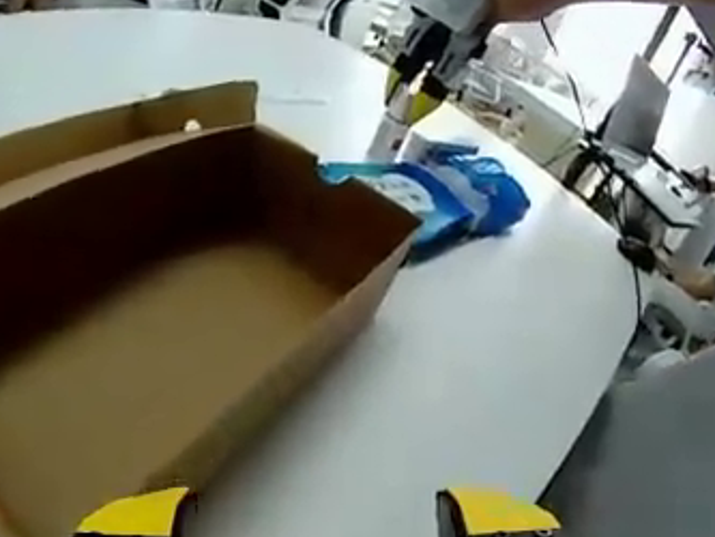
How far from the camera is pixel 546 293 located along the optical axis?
0.499m

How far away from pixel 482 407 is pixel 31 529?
30.5cm

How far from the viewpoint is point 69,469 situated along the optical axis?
174 millimetres

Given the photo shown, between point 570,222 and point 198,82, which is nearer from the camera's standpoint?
point 198,82

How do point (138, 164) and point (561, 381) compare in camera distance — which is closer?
point (138, 164)

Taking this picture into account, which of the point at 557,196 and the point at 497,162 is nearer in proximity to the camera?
the point at 497,162

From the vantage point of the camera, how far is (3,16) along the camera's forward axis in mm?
639

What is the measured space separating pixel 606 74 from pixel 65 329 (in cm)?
512.8

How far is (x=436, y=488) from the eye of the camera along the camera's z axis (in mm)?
256

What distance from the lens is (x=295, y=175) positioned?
1.083 ft

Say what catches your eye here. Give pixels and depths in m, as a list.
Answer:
- brown cardboard shoe box (134,321): 0.258 m

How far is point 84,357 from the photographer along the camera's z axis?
0.736 feet

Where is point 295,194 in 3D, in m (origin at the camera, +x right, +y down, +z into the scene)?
(-0.047, -0.056, 0.337)

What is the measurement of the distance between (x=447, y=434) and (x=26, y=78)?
25.64 inches

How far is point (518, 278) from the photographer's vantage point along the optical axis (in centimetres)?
49.5

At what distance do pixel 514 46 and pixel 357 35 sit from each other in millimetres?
1643

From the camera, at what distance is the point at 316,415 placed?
26.6cm

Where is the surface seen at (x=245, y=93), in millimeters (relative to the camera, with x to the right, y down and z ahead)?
(-87, -141, 336)
